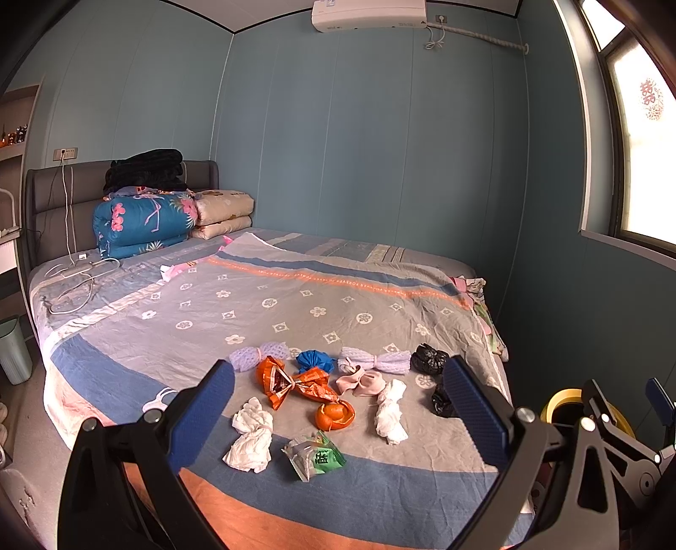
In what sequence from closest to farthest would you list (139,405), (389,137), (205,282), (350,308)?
(139,405)
(350,308)
(205,282)
(389,137)

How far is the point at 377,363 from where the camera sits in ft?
1.718

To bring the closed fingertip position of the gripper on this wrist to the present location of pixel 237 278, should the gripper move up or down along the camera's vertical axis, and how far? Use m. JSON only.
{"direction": "up", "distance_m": 0.070}

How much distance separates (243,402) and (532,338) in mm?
1289

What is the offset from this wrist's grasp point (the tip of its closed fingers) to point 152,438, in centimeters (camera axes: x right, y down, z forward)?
(-5.7, 1.2, -7.6)

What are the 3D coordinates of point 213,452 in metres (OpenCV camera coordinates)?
(-0.182, 0.241, 0.293)

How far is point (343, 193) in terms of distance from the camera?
1843mm

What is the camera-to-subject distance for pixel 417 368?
52.4 cm

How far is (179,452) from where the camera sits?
6.1cm

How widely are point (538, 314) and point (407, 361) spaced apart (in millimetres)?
978

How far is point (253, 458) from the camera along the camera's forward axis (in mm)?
283

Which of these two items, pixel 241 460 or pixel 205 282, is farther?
pixel 205 282

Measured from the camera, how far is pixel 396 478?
28.5 centimetres

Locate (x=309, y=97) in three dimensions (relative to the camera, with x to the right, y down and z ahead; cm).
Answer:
(-22.6, -152.7, 167.3)

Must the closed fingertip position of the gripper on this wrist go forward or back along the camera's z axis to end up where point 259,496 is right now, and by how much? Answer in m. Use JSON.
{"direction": "forward", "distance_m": 0.113}

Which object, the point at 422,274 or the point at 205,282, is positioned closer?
the point at 205,282

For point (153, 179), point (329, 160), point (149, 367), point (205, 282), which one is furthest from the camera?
point (329, 160)

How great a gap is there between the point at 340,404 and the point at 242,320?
395 mm

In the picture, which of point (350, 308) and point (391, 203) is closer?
point (350, 308)

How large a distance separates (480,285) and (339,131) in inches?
58.48

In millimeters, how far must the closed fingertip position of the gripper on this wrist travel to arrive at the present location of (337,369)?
429

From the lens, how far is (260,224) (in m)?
2.183

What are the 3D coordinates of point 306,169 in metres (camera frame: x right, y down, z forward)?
(-0.247, -0.928, 1.885)

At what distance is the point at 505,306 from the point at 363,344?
1.433 meters

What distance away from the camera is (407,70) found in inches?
53.23

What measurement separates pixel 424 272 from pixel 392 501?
34.29 inches

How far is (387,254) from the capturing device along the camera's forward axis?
62.06 inches
